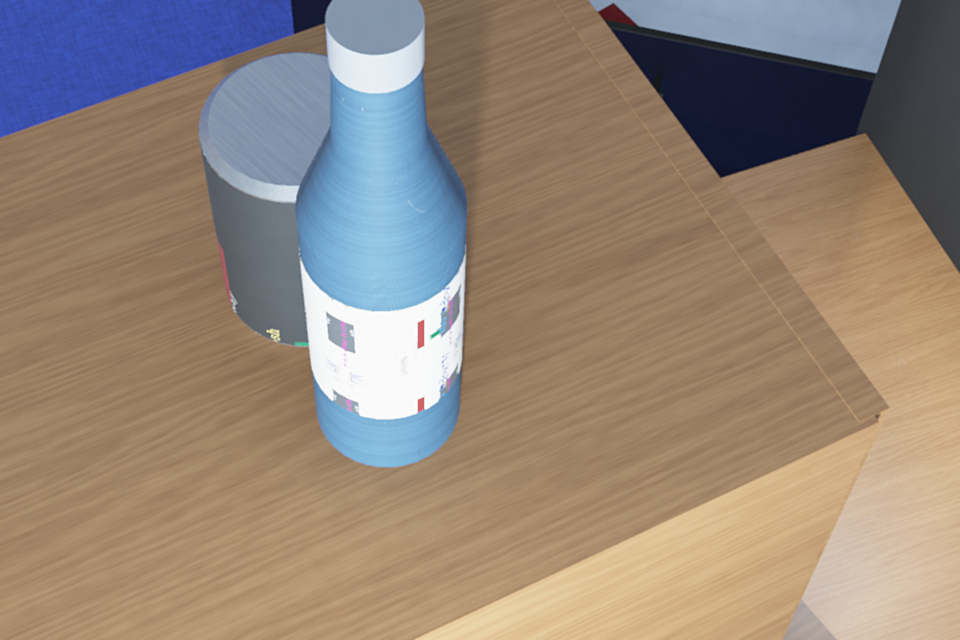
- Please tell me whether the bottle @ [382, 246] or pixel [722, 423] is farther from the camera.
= pixel [722, 423]
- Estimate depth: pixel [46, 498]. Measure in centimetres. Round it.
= 67
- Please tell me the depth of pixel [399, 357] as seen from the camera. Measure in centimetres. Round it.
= 62
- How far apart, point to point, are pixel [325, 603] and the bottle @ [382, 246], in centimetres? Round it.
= 16
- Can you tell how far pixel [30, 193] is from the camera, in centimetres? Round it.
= 76
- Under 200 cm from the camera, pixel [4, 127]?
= No
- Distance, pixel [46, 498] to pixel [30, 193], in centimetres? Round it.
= 16
